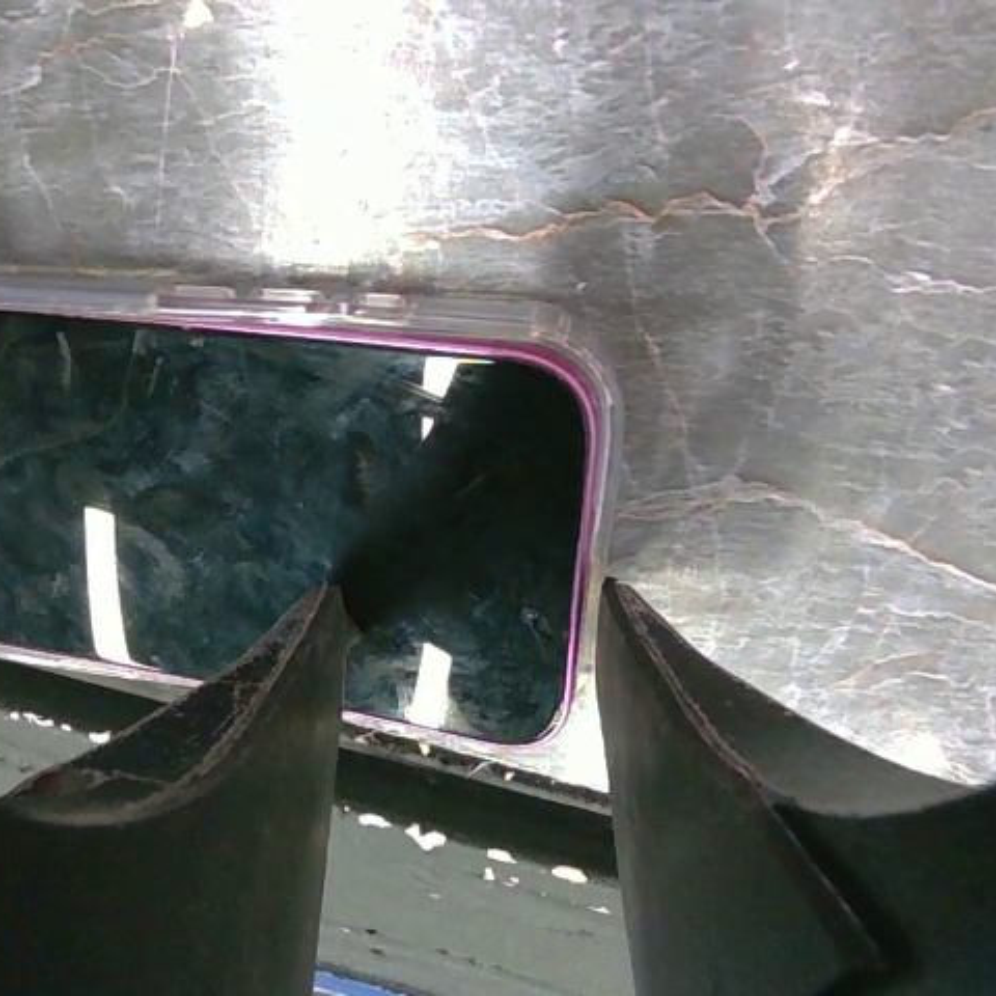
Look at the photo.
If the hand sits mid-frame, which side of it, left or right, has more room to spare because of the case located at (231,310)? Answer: right
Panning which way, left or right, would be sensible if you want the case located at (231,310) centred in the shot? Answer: left
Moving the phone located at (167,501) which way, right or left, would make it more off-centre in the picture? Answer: left
